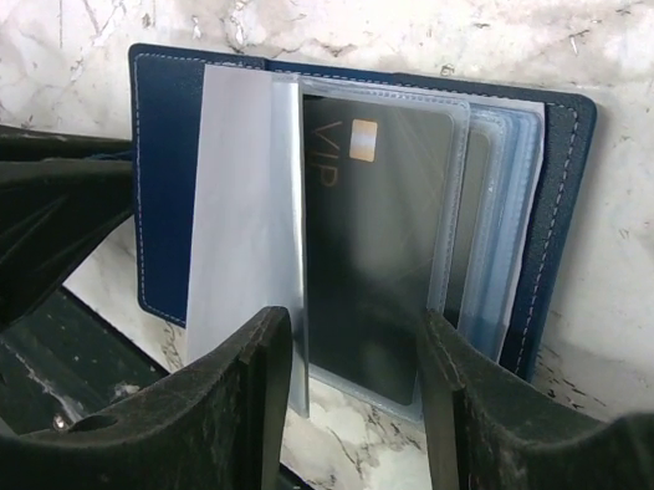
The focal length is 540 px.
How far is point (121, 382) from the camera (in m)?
0.275
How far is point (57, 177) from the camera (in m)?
0.185
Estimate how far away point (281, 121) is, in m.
0.144
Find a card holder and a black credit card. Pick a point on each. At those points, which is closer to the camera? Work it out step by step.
Card holder: at (168, 70), depth ≈ 17.8 cm
Black credit card: at (377, 148), depth ≈ 14.7 cm
Comparison: 14.7 < 17.8
Closer: black credit card
